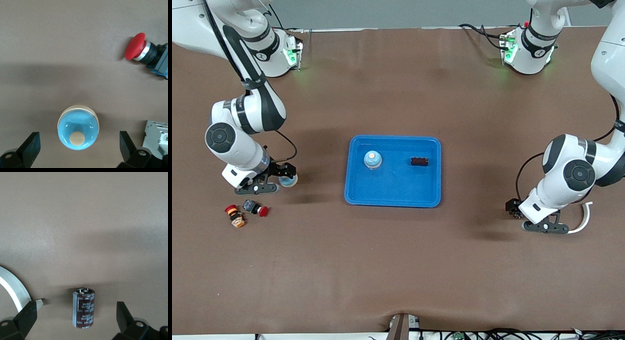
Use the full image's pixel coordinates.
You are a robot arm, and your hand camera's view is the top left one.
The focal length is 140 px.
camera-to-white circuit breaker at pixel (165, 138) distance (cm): 17.2
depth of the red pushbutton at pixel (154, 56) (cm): 16.9
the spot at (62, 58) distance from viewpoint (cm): 20.1
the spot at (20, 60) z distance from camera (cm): 20.3
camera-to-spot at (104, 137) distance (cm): 22.1
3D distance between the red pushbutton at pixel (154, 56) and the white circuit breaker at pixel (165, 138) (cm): 10.8
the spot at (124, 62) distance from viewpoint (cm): 19.9
